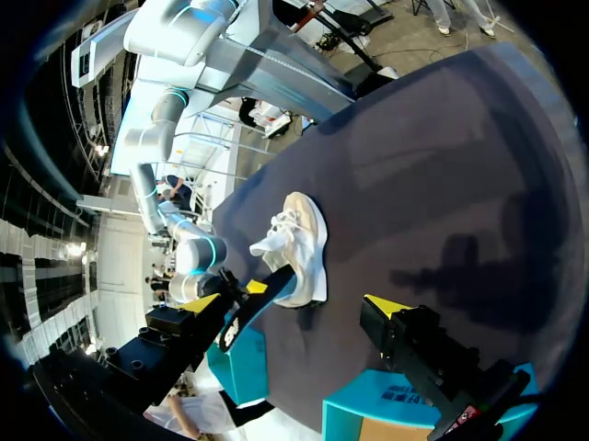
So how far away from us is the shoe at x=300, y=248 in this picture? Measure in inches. 16.5 in
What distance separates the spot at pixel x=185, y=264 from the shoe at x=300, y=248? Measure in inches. 14.0 in
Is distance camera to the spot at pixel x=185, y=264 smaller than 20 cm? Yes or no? no
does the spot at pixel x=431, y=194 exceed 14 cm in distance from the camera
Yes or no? yes
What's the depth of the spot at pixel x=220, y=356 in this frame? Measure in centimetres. 78.8 cm
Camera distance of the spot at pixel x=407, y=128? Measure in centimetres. 31.8 cm
